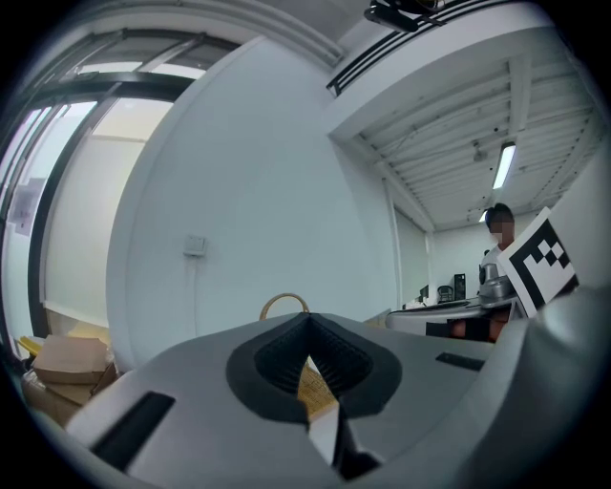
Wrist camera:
1. How far is the surface at x=183, y=166 from me, looking through this camera? Report lengths in m.
0.492 metres
2. How far apart are the surface at x=433, y=258 and the surface at x=350, y=265 in real space, point to point? Report lengths in m.
5.029 metres
3. So how far away from us is the surface at x=243, y=265 in this picture? Report lengths in m.
0.620 metres
4. Find which of the surface at x=291, y=302 and the surface at x=350, y=265 lies farther from the camera.
The surface at x=350, y=265
5. Which is closer: the surface at x=294, y=246, the surface at x=433, y=258?
The surface at x=294, y=246
